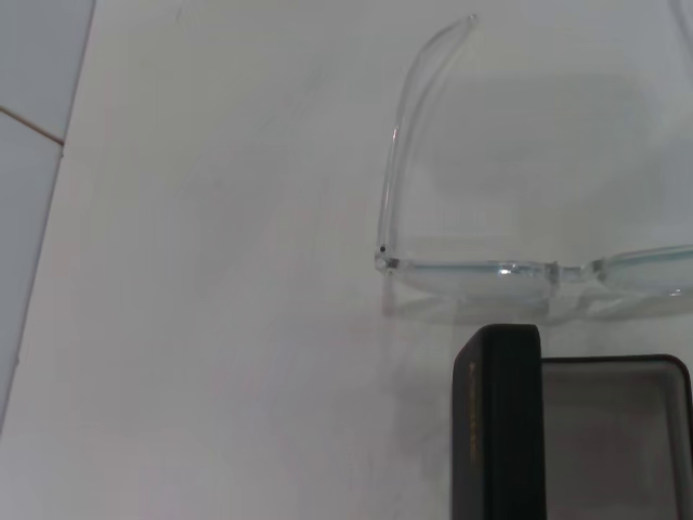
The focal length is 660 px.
| closer to camera (the spot at pixel (508, 66) vs the spot at pixel (575, 477)) | the spot at pixel (575, 477) |
| closer to camera (the spot at pixel (644, 477) vs the spot at pixel (534, 172)) | the spot at pixel (644, 477) |
| the spot at pixel (434, 225) z distance from camera | 298 millimeters |
| camera range to the spot at pixel (423, 334) | 287 millimeters |
